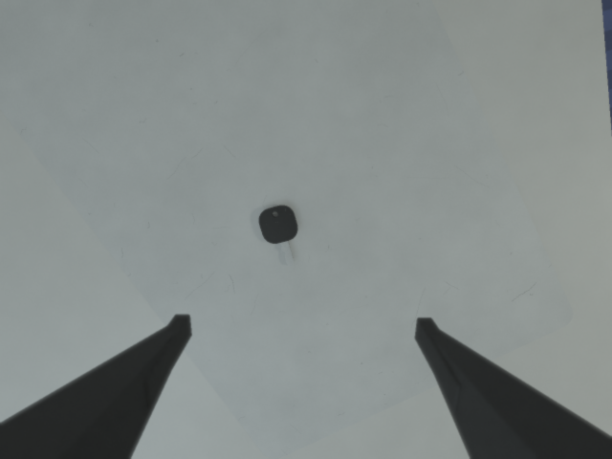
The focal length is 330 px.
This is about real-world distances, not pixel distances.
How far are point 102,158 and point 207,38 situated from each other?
0.341ft

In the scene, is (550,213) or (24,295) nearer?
(550,213)

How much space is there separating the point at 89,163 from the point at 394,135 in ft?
0.67

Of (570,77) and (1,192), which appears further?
(1,192)

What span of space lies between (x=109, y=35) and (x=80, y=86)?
3.7 centimetres

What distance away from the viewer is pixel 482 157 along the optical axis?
21.4 centimetres

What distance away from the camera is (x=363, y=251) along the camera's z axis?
23.1cm

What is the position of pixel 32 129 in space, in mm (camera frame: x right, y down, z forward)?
(-181, -66, 218)

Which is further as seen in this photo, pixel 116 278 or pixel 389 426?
pixel 389 426

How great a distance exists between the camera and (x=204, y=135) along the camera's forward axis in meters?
0.21

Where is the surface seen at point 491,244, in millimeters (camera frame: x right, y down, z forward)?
(128, 10, 227)

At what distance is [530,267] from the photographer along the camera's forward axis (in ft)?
0.76

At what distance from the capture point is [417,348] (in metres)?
0.25

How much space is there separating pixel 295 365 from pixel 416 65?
0.23 meters

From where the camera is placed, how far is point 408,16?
7.70 inches

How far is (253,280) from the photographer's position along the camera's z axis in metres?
0.24

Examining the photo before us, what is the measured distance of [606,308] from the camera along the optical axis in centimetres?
23.7

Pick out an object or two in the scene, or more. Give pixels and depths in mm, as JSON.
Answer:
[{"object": "key", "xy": [279, 228], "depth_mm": 226}]
